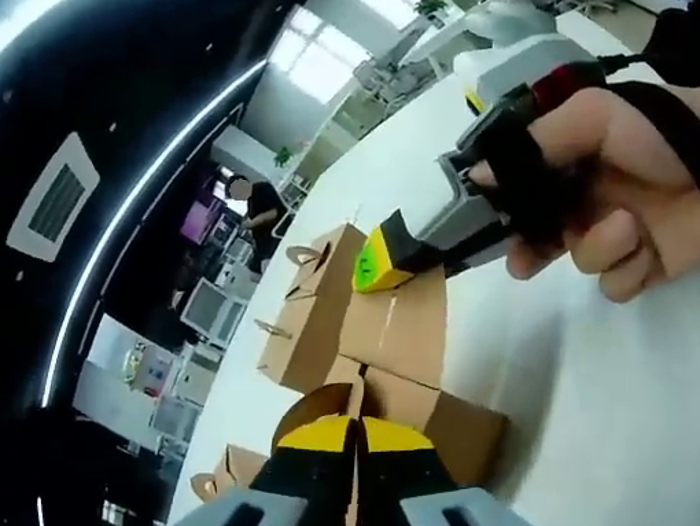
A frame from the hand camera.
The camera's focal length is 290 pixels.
Seen from the camera, the surface at (224, 326) lies further off than the surface at (551, 161) by about 233.0 centimetres.
Seen from the camera, the surface at (213, 360) lies further off than the surface at (209, 475) by about 270.1 centimetres.
Seen from the camera, the surface at (455, 91) lies further off than the surface at (552, 309) by about 37.4 centimetres.
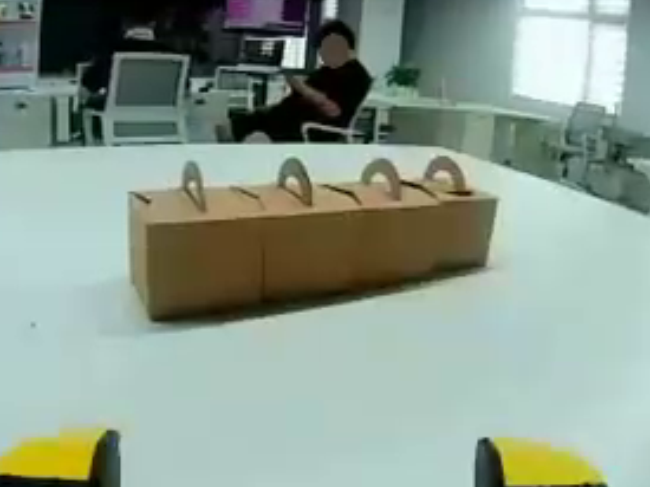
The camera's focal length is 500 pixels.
Seen from the camera, the surface at (114, 13) lies further off than the white table located at (273, 410) by about 421.3 centimetres.
Seen from the camera, the seated person located at (315, 83) lies further off than the surface at (88, 284) by about 232.7 centimetres.
Seen from the camera, the surface at (625, 152) lies further off than the surface at (327, 86) by about 161.7 centimetres.
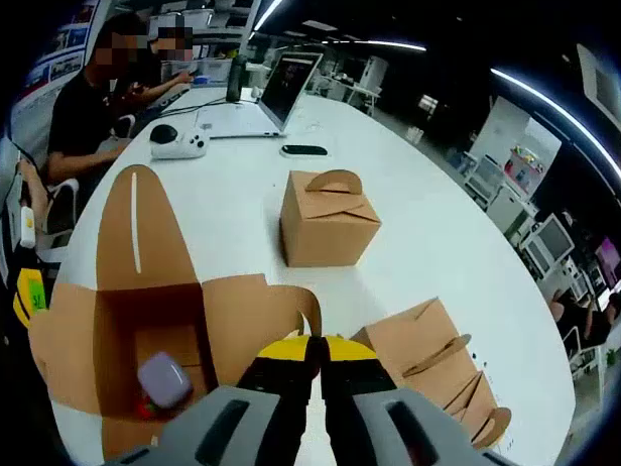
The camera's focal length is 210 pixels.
Seen from the camera, the surface at (488, 184) lies further off than the opened brown cardboard paper box located at (161, 335) by about 193.7 centimetres.
Seen from the camera, the surface at (369, 104) lies further off than the closed brown handled box located at (328, 217) by about 411.7 centimetres.
Seen from the camera, the white table located at (433, 245) lies further off than the surface at (330, 199) by about 13.9 centimetres.
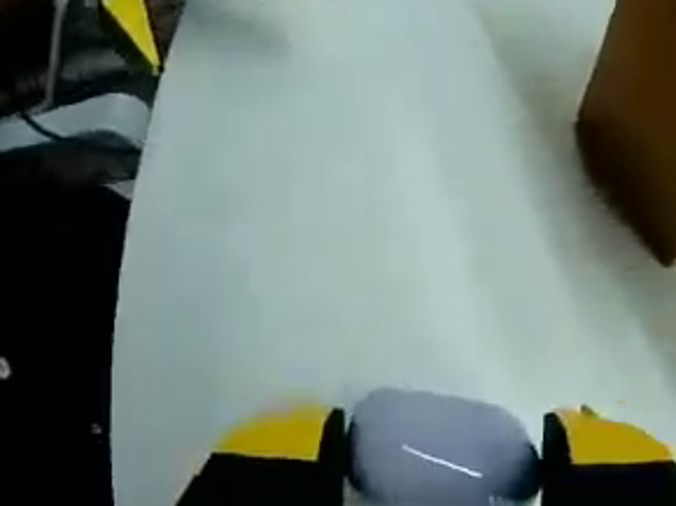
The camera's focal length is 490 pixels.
Seen from the camera, the surface at (196, 59) lies further off than the surface at (520, 502) by about 17.4 centimetres.
Seen from the camera, the surface at (404, 155) lies further off than the surface at (646, 413) by about 7.5 centimetres.
Seen from the camera, the surface at (269, 8) lies further off than the surface at (208, 362) by about 13.2 centimetres.
